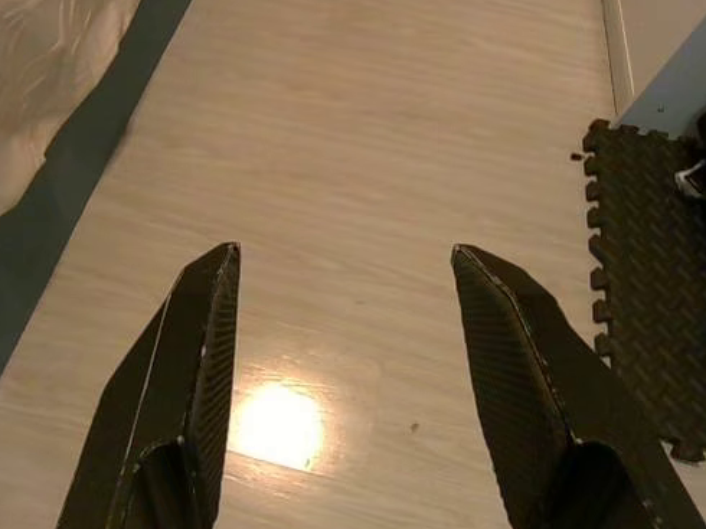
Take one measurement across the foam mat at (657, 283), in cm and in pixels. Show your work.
True size ~ 51.3 cm
Edges: (615, 129), (704, 450)
Size in pixels = sqrt((704 - 615)**2 + (450 - 129)**2) = 333 px
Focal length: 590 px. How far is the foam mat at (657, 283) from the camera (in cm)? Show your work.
Distance from the camera = focal length * true size / size in pixels = 590 * 51.3 / 333 = 90.9 cm
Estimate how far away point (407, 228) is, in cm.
92.1
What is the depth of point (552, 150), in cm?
101.8
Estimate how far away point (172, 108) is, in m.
1.027
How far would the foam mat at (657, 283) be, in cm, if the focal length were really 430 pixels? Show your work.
Distance from the camera = focal length * true size / size in pixels = 430 * 51.3 / 333 = 66.2 cm
